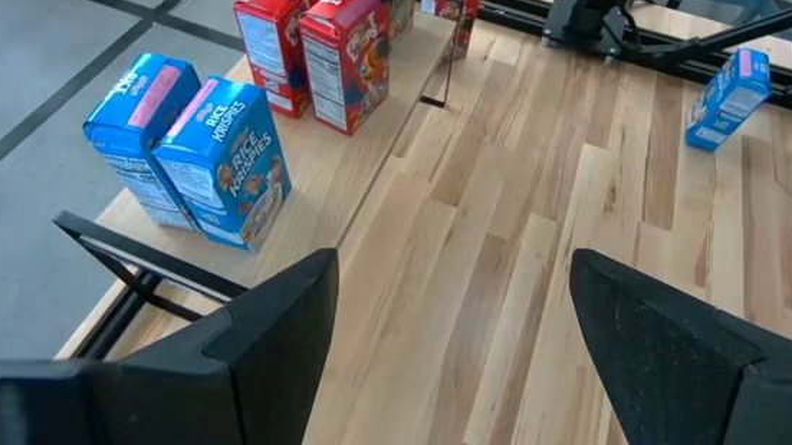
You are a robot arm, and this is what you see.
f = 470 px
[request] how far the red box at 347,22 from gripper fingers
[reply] 29.9 cm.
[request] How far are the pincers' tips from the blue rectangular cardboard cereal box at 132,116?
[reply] 27.3 cm.
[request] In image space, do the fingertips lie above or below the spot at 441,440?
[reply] Above.
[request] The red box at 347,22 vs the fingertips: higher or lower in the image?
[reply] Higher.
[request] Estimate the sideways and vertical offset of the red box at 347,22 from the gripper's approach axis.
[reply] 6.6 cm left, 5.5 cm up.
